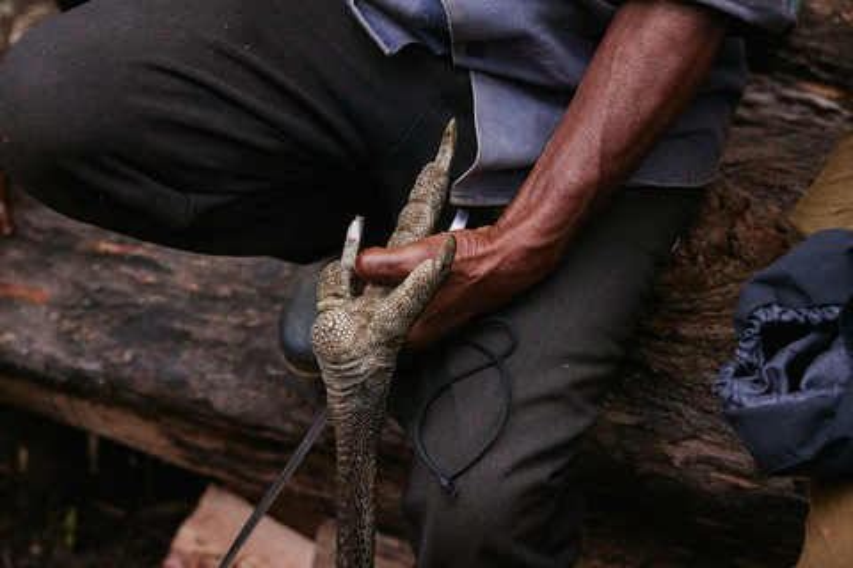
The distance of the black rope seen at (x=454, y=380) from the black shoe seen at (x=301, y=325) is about 0.22 m.
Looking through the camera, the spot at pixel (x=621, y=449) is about 0.76 m away.
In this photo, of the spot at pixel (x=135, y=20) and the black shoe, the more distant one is the black shoe.
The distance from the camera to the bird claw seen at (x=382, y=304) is 0.60 m.
